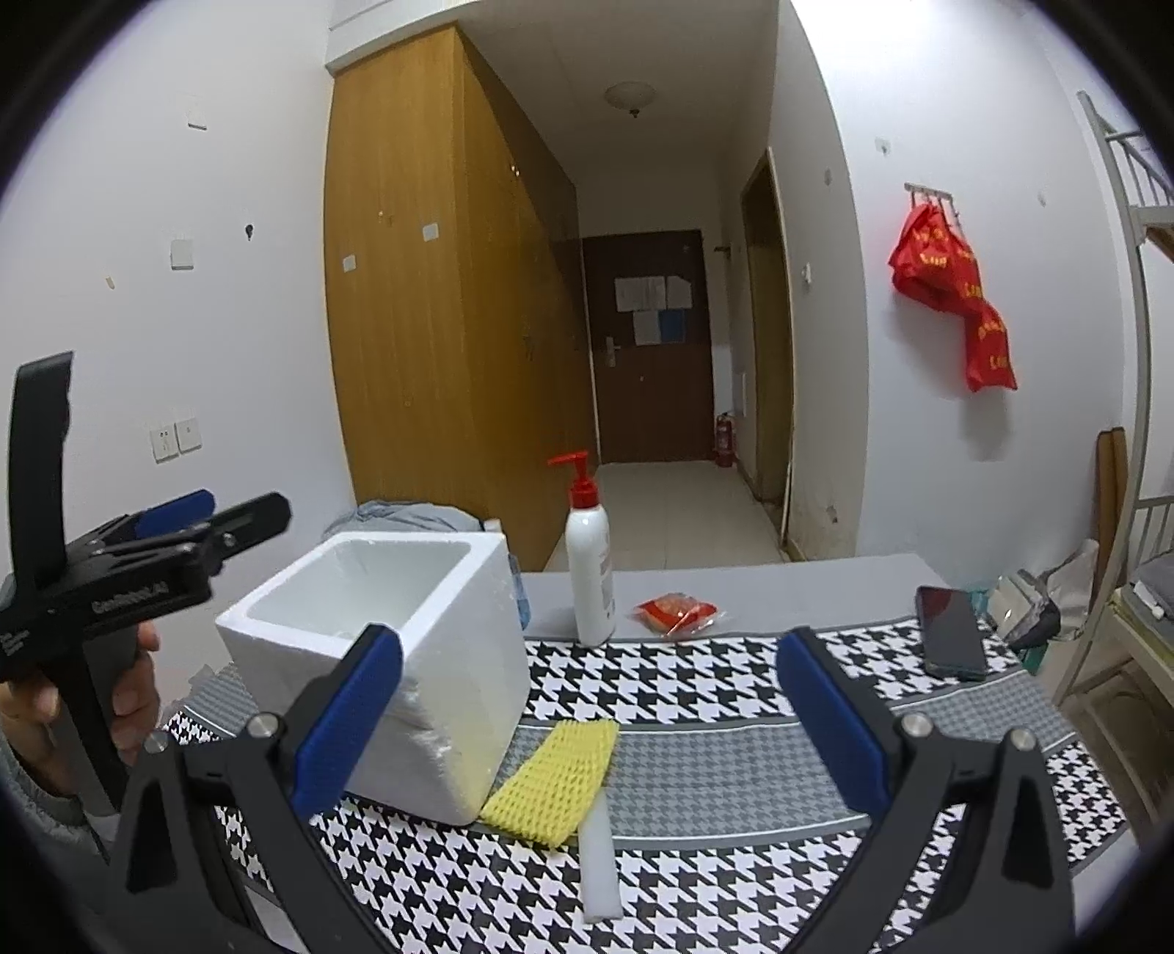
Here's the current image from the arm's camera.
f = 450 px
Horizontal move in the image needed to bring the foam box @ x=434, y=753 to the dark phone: right.
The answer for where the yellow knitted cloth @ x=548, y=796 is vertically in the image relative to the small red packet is down.
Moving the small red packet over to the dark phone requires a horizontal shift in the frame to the right.
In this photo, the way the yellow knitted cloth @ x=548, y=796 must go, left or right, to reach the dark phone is right.
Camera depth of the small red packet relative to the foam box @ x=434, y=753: farther.
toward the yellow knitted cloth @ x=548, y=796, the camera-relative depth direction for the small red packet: closer
